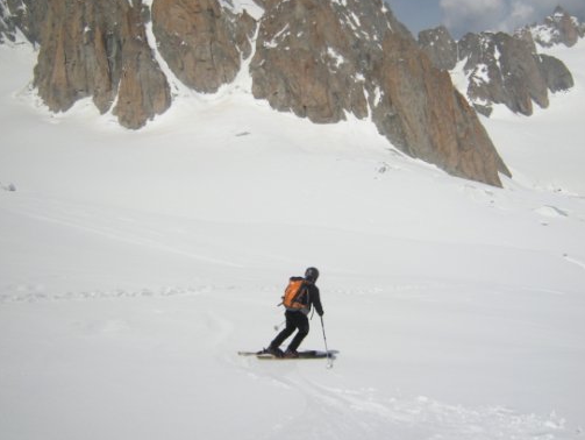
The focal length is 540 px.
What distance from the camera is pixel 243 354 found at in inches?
296

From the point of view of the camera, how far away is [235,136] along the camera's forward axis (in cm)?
4408

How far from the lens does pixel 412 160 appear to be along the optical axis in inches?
1945

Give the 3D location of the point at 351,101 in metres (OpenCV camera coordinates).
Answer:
(5.73, -11.46, 52.82)

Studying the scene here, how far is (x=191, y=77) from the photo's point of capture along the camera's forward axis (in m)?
53.6

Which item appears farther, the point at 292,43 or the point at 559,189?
the point at 559,189

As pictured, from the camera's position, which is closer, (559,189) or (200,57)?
(200,57)

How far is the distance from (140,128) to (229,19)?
53.5 feet

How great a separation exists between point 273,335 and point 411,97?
49.5 m

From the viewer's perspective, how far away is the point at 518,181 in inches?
2878

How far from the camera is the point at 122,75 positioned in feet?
167

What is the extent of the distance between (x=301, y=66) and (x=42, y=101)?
92.5 feet

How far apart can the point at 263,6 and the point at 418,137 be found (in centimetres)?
2462

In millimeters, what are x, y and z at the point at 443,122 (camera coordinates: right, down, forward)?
(15684, -10101, 57041)

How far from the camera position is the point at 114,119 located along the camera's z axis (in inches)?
1991

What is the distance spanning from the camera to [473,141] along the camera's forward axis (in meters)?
59.7

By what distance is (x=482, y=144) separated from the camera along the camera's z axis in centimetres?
6139

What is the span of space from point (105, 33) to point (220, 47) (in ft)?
40.3

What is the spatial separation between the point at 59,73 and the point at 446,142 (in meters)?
40.4

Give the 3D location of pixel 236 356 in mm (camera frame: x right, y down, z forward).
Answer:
(-775, 1892, 7464)
